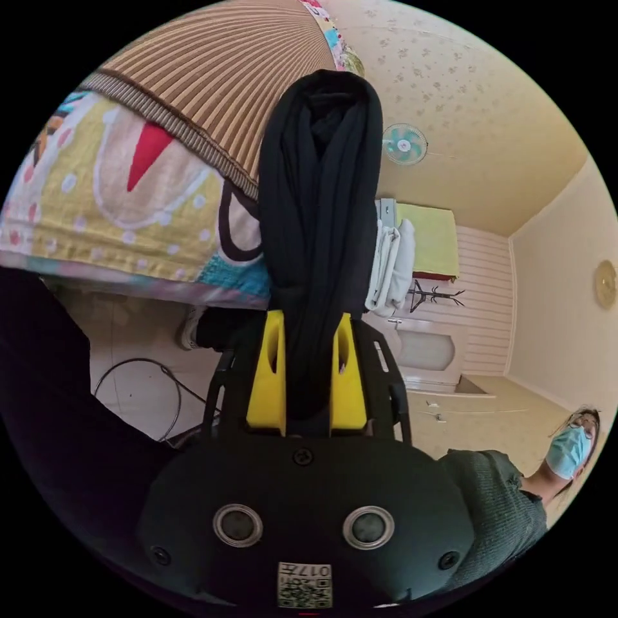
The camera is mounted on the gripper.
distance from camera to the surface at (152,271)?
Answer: Depth: 2.9 in.
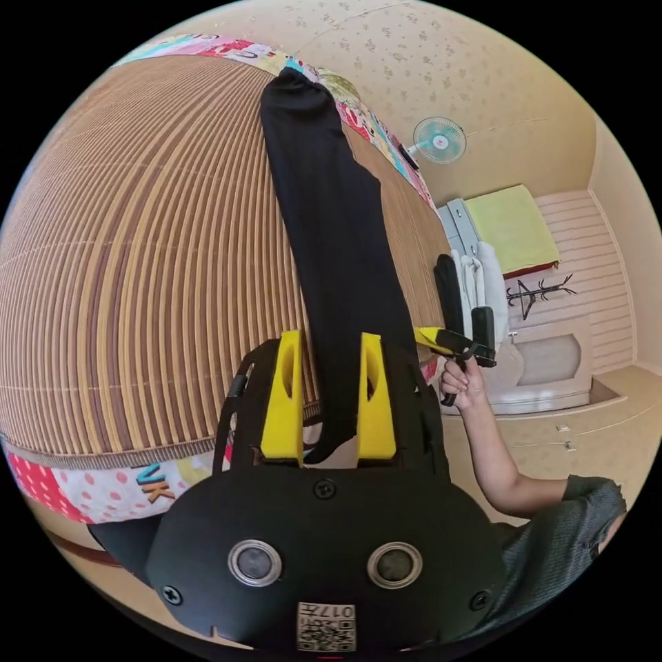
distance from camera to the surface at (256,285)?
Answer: Depth: 5.6 in.
